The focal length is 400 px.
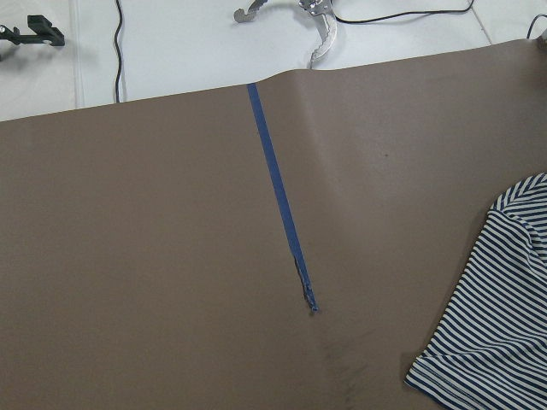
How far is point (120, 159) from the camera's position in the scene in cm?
39.7

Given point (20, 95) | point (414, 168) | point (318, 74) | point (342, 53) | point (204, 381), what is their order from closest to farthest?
point (204, 381)
point (414, 168)
point (318, 74)
point (20, 95)
point (342, 53)

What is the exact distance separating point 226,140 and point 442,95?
0.822 ft

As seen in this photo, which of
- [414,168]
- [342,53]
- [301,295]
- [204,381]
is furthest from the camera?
[342,53]

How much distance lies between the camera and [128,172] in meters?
0.392

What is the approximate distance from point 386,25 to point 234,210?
43.5 centimetres

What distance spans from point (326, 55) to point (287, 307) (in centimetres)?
40.2

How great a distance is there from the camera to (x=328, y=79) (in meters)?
0.449

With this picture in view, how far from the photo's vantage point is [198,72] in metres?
0.562

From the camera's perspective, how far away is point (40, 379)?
0.322 metres

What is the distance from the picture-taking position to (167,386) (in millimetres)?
327

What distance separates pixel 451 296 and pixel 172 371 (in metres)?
0.260

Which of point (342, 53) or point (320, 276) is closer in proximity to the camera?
point (320, 276)

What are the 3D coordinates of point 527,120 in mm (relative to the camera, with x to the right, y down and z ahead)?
(288, -99, 449)

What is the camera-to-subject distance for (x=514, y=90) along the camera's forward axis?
46.3 cm

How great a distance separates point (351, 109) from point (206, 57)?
25.2cm

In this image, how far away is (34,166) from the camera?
38.8 cm

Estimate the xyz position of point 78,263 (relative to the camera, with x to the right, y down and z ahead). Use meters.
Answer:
(-0.176, 0.051, 0.358)

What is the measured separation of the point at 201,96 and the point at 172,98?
1.21 inches

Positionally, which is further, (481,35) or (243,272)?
(481,35)

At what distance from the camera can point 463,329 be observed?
0.361 m

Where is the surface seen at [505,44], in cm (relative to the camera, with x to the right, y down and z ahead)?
(28.4, -20.0, 48.5)
